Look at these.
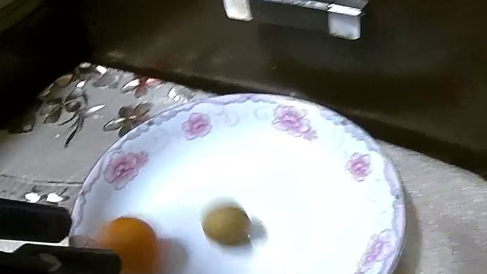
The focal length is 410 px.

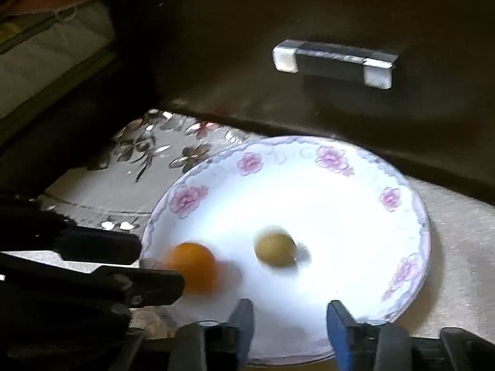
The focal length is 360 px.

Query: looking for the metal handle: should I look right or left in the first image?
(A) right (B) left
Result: (A)
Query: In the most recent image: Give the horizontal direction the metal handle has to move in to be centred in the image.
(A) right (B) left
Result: (B)
